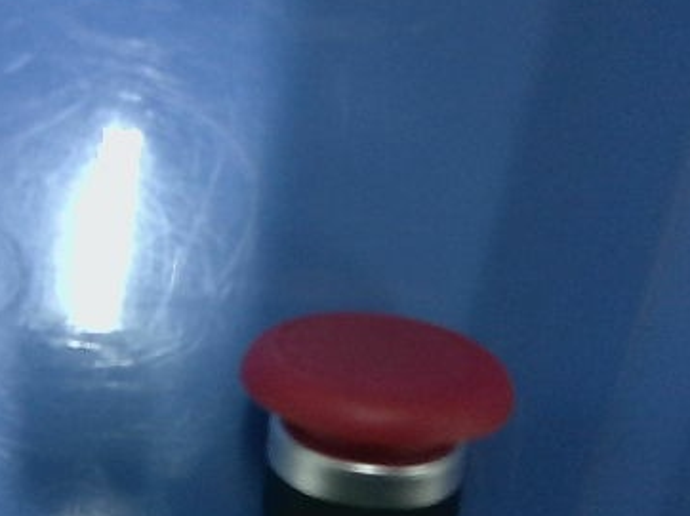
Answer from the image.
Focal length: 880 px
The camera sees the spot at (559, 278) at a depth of 147 mm.
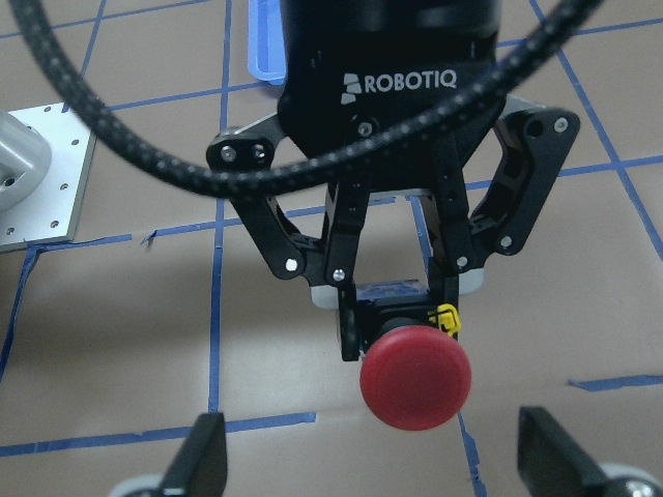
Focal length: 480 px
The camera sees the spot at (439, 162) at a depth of 178 mm.
